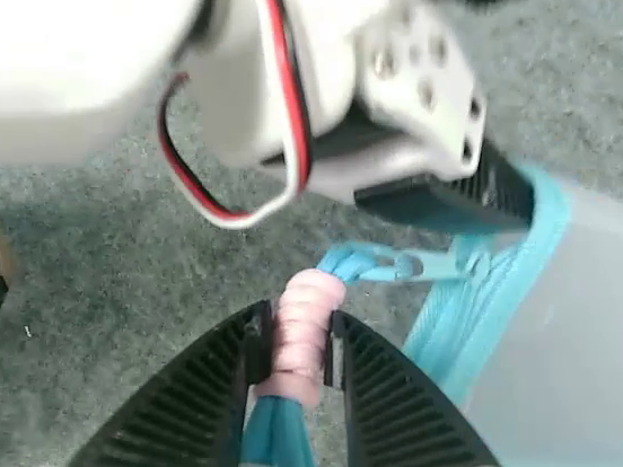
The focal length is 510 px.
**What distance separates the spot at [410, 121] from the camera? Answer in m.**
0.094 m.

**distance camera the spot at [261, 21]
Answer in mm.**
82 mm or so.

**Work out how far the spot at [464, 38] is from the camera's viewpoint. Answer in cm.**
Close to 26.7 cm.

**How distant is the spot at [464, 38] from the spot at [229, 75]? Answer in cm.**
It comes to 20.9 cm.

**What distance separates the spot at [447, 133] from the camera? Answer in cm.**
Roughly 9.9 cm.

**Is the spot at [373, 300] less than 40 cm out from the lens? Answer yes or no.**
Yes

